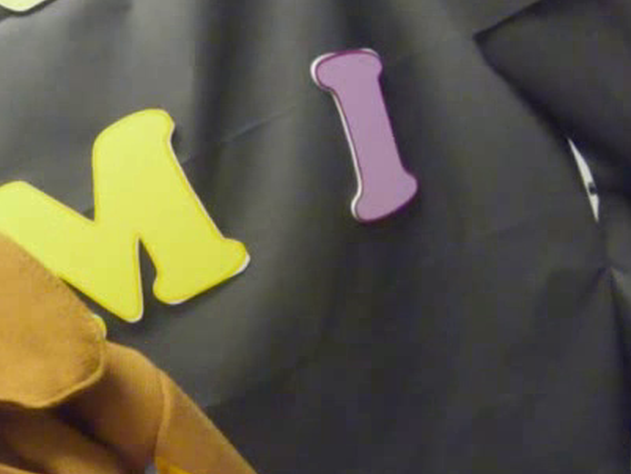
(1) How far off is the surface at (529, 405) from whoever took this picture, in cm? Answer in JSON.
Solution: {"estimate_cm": 92.8}
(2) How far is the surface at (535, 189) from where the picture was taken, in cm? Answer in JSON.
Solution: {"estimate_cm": 88.7}
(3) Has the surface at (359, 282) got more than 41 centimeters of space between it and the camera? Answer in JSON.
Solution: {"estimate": true}
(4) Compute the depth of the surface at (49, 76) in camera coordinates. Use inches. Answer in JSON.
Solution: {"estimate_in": 24.8}
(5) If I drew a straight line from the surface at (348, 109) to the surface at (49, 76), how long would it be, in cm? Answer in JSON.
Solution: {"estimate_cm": 46.5}
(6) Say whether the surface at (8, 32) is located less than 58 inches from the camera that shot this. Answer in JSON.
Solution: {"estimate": true}
